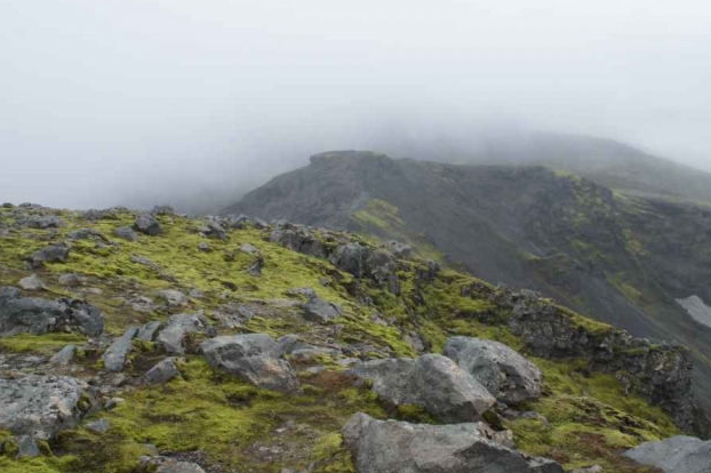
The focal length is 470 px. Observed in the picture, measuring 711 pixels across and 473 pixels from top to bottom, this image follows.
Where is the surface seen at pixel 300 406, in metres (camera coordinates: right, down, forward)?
(-2.38, 7.47, 21.09)

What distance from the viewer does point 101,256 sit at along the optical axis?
4226 cm

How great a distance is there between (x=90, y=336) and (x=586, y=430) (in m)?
26.8

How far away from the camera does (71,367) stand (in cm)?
2084

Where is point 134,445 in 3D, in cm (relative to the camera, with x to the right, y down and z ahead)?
(-691, 656, 1551)

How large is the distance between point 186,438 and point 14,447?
5.01 m

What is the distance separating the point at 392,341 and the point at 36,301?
28.5 metres

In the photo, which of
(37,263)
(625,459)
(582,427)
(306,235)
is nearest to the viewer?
(625,459)

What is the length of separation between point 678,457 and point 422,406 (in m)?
10.6

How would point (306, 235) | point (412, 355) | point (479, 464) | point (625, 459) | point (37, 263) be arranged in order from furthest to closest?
point (306, 235)
point (412, 355)
point (37, 263)
point (625, 459)
point (479, 464)

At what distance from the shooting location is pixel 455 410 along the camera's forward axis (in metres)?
19.8

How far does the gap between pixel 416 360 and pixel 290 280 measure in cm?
3482

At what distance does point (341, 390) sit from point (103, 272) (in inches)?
947

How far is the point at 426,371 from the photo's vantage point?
21.5m

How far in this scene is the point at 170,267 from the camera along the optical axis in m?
46.3

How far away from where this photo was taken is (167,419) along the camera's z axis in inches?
710

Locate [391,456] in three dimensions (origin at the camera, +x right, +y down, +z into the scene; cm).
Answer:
(119, 704, 1519)

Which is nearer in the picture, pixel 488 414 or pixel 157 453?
pixel 157 453

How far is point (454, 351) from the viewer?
3354 centimetres

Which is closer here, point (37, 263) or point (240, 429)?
point (240, 429)

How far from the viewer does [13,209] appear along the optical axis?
6289 centimetres

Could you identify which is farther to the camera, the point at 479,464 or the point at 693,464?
the point at 693,464

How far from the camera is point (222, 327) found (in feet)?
107
